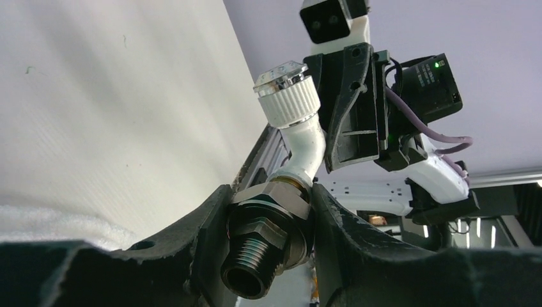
Measured point to point, the ribbed white knob located at (289, 102) and the fitting located at (258, 258) are 9 cm apart.
The depth at pixel (244, 169) is 64 cm.
The depth of the ribbed white knob located at (289, 102) is 17 cm.
The depth of the spout located at (307, 144) is 18 cm.
